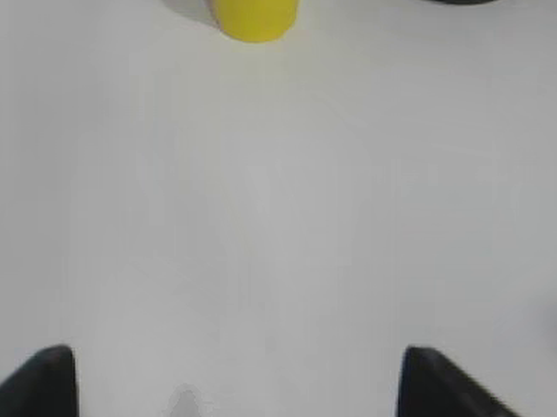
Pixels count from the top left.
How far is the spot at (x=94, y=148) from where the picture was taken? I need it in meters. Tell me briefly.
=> Looking through the camera, the spot at (x=94, y=148) is about 0.350 meters away.
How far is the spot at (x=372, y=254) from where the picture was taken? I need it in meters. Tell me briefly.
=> Looking through the camera, the spot at (x=372, y=254) is about 0.318 meters away.
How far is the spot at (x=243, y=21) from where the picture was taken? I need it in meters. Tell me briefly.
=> Looking through the camera, the spot at (x=243, y=21) is about 0.385 meters away.
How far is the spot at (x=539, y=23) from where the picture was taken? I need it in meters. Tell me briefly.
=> Looking through the camera, the spot at (x=539, y=23) is about 0.407 meters away.
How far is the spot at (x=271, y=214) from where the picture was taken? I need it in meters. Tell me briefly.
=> Looking through the camera, the spot at (x=271, y=214) is about 0.329 meters away.
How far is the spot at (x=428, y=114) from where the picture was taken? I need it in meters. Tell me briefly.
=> Looking through the camera, the spot at (x=428, y=114) is about 0.367 meters away.
